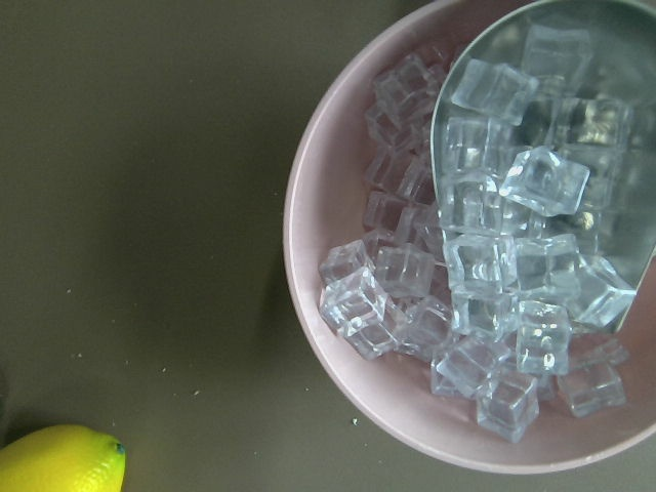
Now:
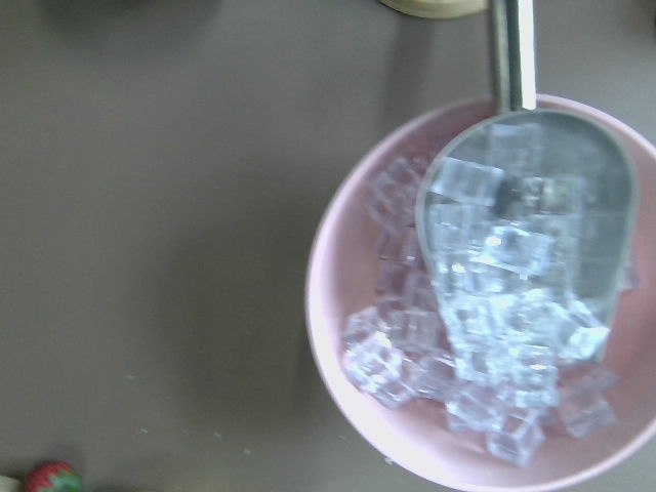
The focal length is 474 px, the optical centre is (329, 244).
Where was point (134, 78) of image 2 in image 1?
out of view
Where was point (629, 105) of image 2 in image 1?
out of view
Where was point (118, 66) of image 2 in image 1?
out of view
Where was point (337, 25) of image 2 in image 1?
out of view
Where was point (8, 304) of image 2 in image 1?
out of view
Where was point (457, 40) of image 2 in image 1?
out of view
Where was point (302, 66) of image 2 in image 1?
out of view
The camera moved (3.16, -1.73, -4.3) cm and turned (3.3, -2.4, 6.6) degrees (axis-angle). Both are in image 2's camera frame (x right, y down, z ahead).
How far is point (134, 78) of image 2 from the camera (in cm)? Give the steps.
In image 1: out of view, so can't triangulate
Estimated depth ≈ 33.5 cm
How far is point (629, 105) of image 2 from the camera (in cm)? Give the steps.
In image 1: out of view, so can't triangulate
Estimated depth ≈ 33.0 cm
